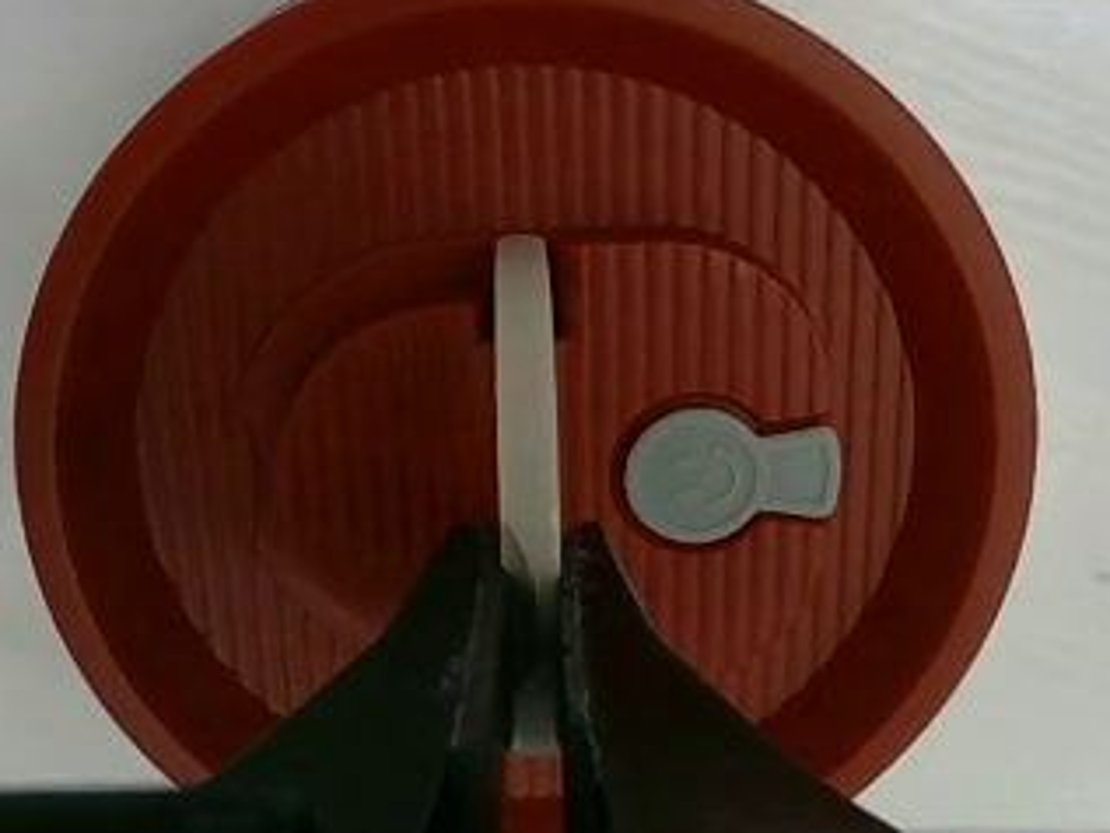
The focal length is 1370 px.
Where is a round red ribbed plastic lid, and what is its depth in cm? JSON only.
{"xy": [257, 379], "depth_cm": 14.8}
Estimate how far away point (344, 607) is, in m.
0.15
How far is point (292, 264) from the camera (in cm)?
14.5
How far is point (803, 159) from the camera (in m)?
0.14
